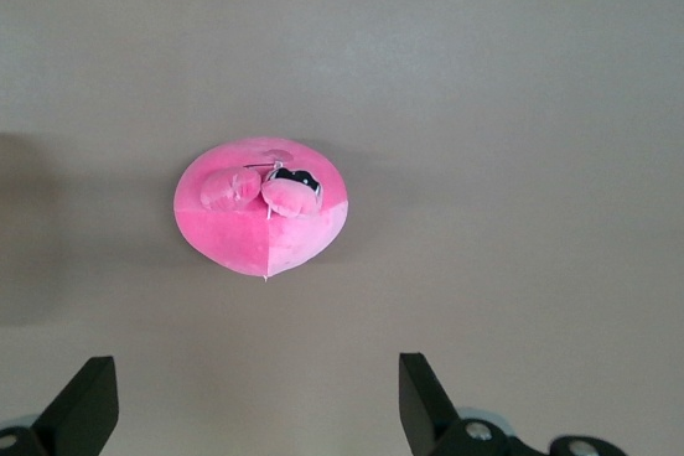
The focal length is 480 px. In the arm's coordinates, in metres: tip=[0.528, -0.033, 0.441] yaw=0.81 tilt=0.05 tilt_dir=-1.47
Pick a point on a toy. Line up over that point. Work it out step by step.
Toy: at (260, 202)
Spot straight below the gripper: (285, 209)
Error right in the image ≈ -0.023 m
Error up in the image ≈ 0.006 m
Image right, in the arm's axes = (cos(yaw), sin(yaw)) = (cos(0.81), sin(0.81)) = (0.689, 0.724)
Image up, in the arm's axes = (-sin(yaw), cos(yaw)) = (-0.724, 0.689)
Move = error right · image right + error up · image up = -0.023 · (0.689, 0.724) + 0.006 · (-0.724, 0.689) = (-0.020, -0.013) m
New position = tip + move = (0.528, -0.033) + (-0.020, -0.013) = (0.508, -0.046) m
Distance to move = √((-0.020)² + (-0.013)²) = 0.024 m
Already lined up (within 0.02 m)? 0.024 ≥ 0.02, so no
